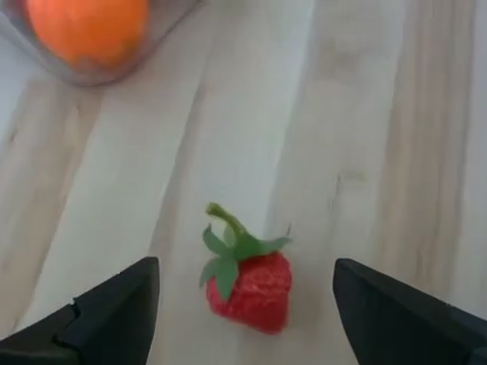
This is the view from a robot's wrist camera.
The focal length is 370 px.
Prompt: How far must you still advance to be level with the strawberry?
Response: Projected onto the approach axis, the distance from the fingertips to the strawberry comes to 0.014 m.

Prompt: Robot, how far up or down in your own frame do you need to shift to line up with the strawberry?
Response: The gripper's vertical error to the strawberry, expressed in its own frame, is 0.008 m down.

